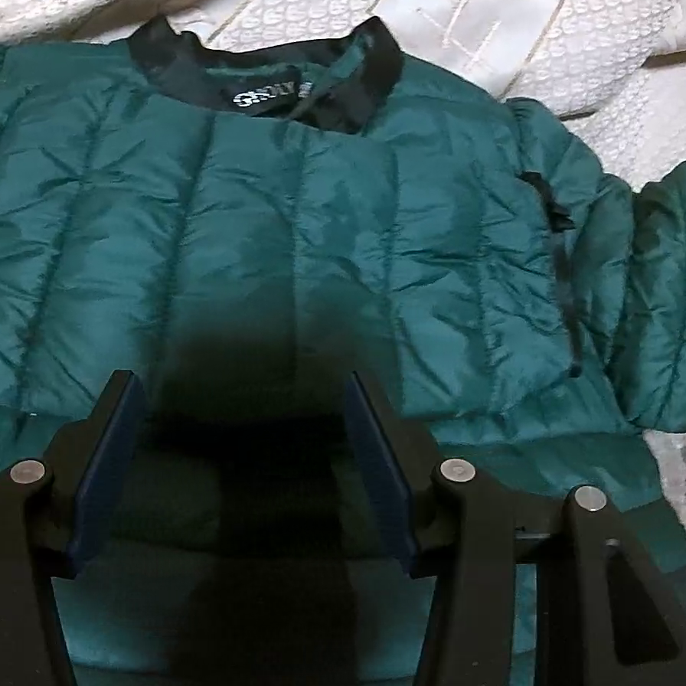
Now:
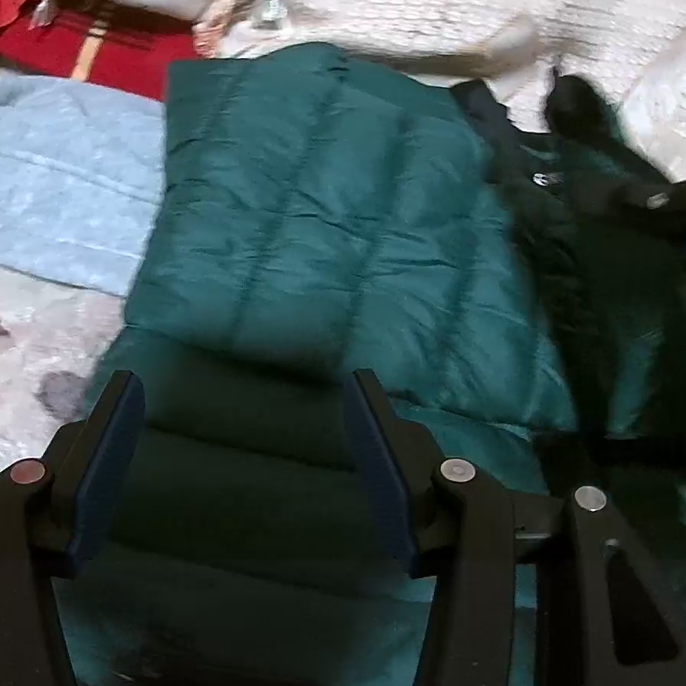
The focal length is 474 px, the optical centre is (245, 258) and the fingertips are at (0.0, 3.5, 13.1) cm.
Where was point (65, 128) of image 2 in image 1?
out of view
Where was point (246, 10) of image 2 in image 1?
out of view
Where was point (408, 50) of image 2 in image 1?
[63, 15]
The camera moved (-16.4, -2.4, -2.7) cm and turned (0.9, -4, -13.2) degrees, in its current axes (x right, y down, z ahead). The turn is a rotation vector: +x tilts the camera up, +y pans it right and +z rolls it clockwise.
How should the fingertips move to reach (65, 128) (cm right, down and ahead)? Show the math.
In image 1: out of view, so can't triangulate
Depth ~ 25.2 cm
Right of the camera ~ -10.4 cm
Down from the camera ~ -7.5 cm
Offset = (right, down, depth) - fingertips = (-10.4, -7.5, 25.2) - (0.0, 3.5, 13.1) = (-10.4, -11.0, 12.1) cm
If I closed now, would that point be between the fingertips? no
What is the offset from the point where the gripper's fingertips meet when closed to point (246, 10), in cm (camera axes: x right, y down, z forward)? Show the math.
In image 1: out of view, so can't triangulate
Depth ~ 30.1 cm
Right of the camera ~ 0.1 cm
Down from the camera ~ -17.5 cm
Offset = (right, down, depth) - fingertips = (0.1, -17.5, 30.1) - (0.0, 3.5, 13.1) = (0.1, -21.0, 17.0) cm
If I closed now, would that point be between the fingertips? no
